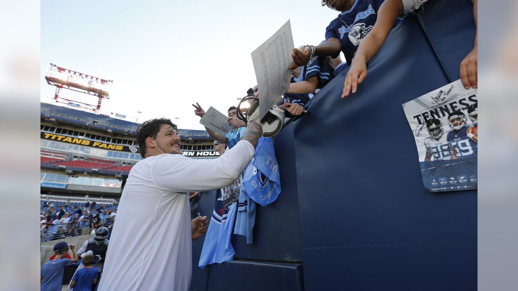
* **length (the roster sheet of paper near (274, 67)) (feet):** 1.3
